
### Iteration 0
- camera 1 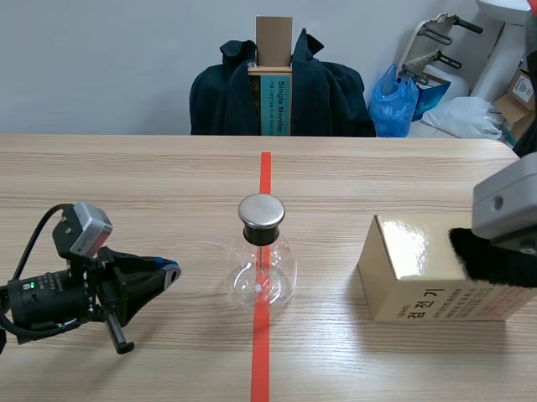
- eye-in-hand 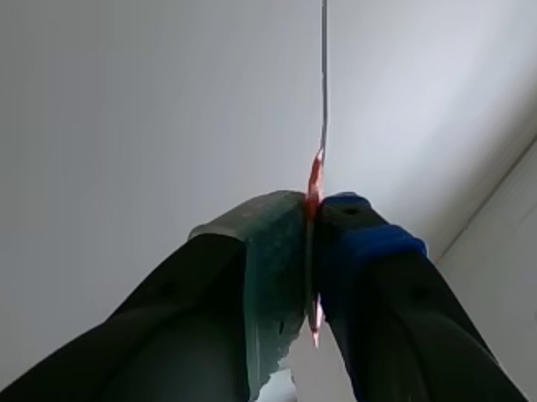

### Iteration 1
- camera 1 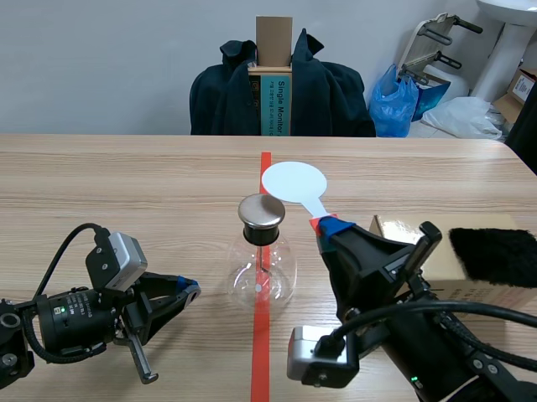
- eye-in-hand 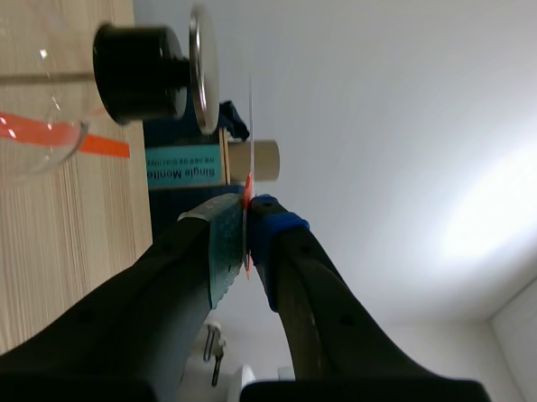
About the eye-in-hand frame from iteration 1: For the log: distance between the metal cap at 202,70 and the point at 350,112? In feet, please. 3.3
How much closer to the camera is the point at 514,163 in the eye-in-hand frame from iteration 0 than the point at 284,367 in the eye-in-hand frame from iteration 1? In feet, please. 1.6
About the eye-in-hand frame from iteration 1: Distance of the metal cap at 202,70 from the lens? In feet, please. 0.4
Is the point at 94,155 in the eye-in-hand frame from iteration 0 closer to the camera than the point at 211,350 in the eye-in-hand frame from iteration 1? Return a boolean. true
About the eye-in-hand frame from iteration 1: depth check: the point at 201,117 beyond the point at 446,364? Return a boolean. false
